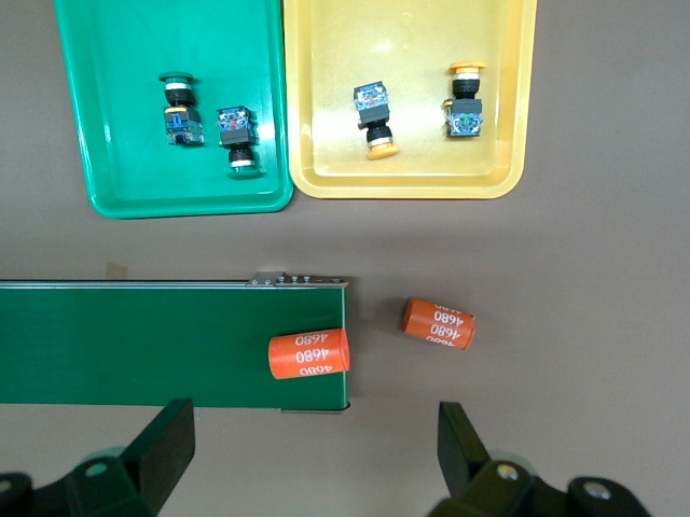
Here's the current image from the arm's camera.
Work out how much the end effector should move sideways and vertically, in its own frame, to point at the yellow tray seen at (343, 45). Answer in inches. right: 0.4 inches, up: 10.5 inches
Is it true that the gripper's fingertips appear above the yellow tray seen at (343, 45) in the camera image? no
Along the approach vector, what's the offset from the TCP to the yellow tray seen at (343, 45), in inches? about 13.6 inches
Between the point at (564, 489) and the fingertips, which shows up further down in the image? the point at (564, 489)
